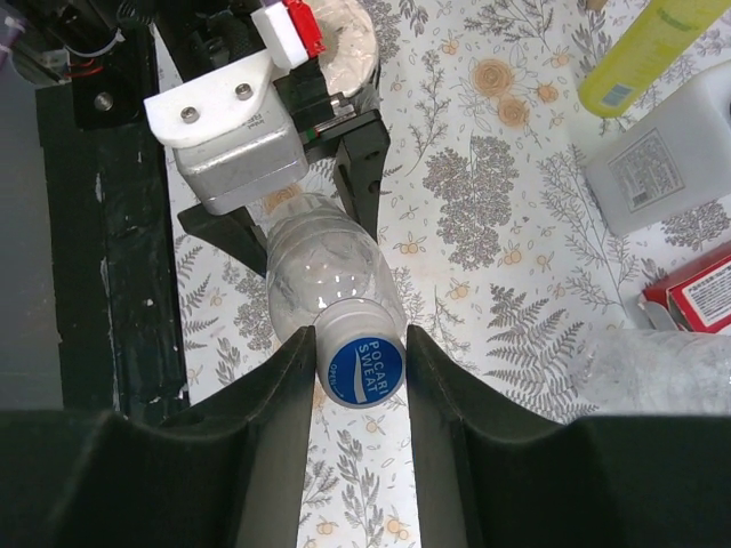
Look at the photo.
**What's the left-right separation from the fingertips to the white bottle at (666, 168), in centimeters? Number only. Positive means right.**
21.2

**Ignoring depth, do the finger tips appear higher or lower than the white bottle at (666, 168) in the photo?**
lower

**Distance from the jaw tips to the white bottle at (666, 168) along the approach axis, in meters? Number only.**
0.181

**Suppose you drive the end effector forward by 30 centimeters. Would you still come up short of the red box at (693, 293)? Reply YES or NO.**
NO

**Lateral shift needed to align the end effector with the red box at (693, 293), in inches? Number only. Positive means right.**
10.7

